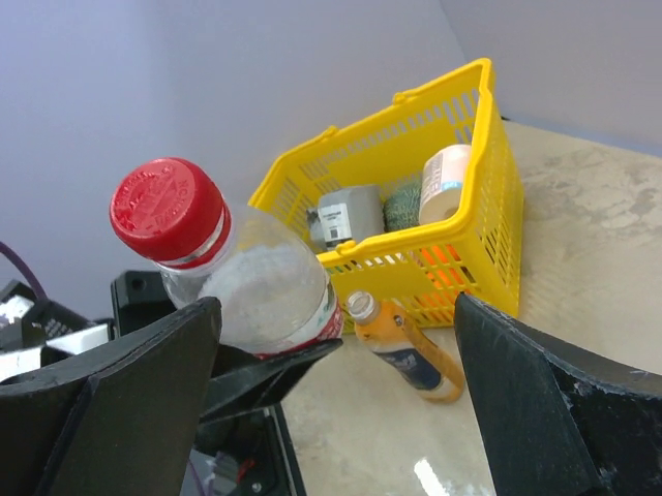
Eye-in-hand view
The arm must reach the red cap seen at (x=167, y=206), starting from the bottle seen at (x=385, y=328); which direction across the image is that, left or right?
left
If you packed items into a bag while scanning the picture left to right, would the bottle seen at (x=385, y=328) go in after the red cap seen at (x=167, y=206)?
yes
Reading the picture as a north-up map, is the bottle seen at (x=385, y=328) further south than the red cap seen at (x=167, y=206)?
yes
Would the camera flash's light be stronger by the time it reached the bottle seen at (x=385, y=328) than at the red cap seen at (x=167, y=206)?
no
